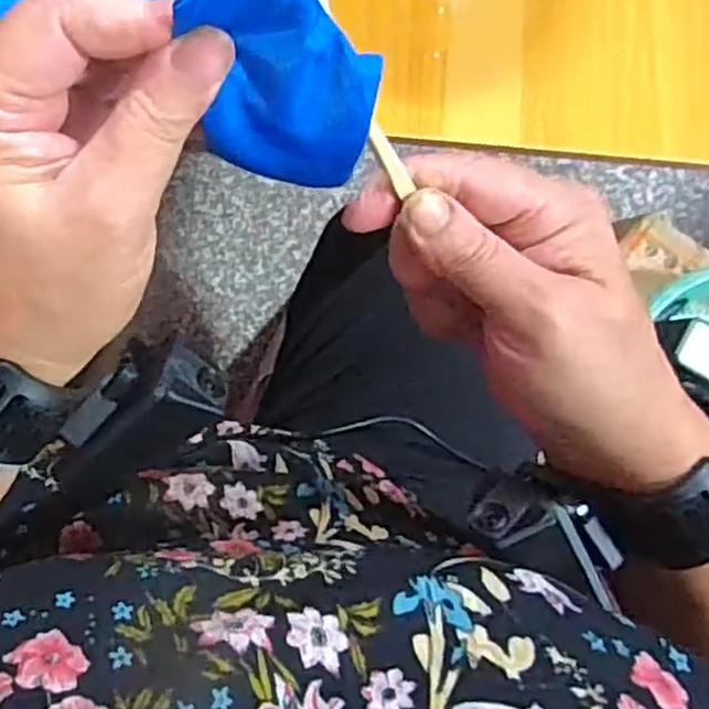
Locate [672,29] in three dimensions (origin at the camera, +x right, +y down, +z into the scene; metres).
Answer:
(0.186, -0.202, 0.499)

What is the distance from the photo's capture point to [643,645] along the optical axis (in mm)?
266

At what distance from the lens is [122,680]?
20.0cm

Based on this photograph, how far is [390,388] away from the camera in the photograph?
52.9 cm

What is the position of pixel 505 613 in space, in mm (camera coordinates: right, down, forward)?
(41, 77, 257)

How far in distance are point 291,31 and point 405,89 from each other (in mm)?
280

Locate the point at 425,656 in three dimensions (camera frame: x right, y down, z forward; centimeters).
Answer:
(1.6, 8.6, 24.0)

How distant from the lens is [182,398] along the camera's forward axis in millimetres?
249

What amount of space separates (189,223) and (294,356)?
0.413 metres

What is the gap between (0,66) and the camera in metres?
0.178

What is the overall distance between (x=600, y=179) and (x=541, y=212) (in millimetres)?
790

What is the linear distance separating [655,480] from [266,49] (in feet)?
0.648

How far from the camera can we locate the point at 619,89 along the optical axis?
0.494 m

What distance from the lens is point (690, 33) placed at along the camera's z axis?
501 millimetres

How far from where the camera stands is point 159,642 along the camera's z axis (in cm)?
21.4

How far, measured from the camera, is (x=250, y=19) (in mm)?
189

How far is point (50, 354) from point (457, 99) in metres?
0.338

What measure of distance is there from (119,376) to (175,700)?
3.94 inches

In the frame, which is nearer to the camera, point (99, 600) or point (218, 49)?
point (218, 49)
